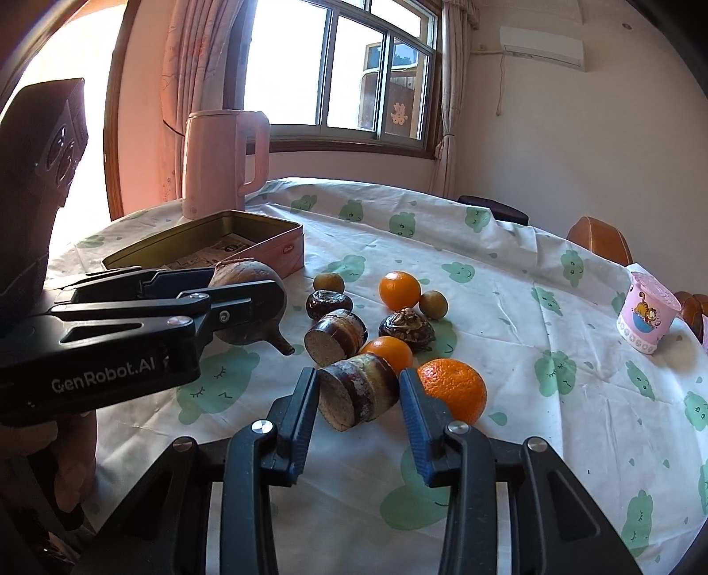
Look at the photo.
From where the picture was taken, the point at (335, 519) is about 10cm away.
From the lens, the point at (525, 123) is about 162cm away.
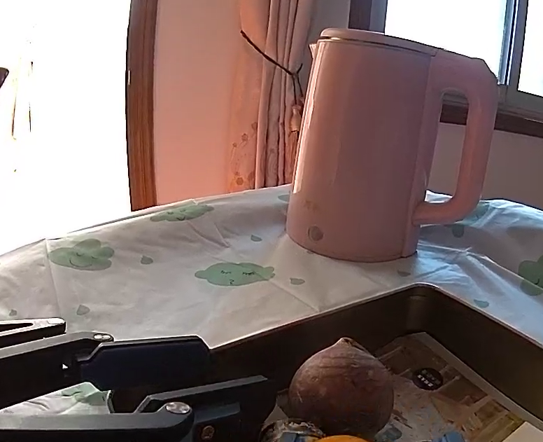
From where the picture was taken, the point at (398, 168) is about 38cm away.
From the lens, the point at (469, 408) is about 20cm away.
